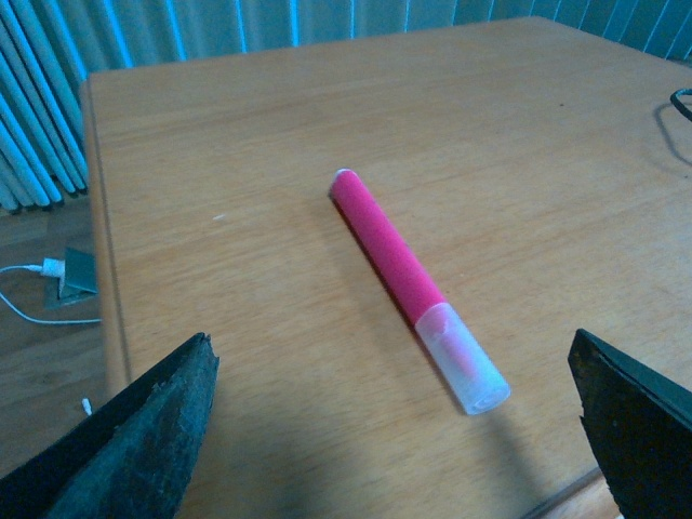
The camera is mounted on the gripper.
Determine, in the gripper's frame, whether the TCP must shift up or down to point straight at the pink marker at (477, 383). The gripper should go down.
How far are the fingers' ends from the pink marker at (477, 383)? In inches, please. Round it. It's 2 inches.
